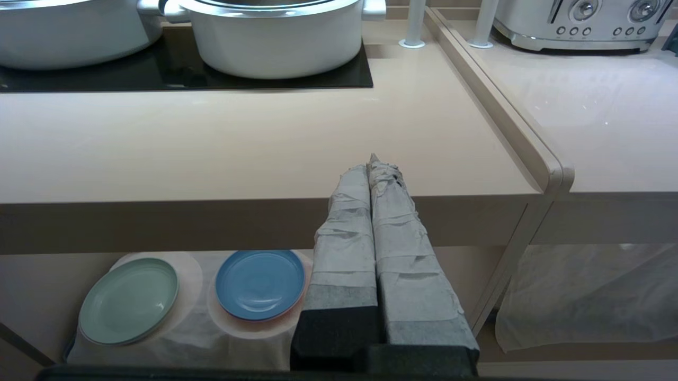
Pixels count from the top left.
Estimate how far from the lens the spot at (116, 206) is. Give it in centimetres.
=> 36.2 centimetres, roughly.
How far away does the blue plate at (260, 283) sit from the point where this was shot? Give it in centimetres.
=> Roughly 74.7 centimetres.
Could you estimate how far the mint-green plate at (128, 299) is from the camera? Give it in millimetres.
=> I'd say 721 millimetres.
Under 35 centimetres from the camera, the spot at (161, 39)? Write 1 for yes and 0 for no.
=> 0
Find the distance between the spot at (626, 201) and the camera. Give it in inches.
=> Depth: 14.9 inches.
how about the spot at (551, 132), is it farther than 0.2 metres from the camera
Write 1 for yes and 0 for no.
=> 1
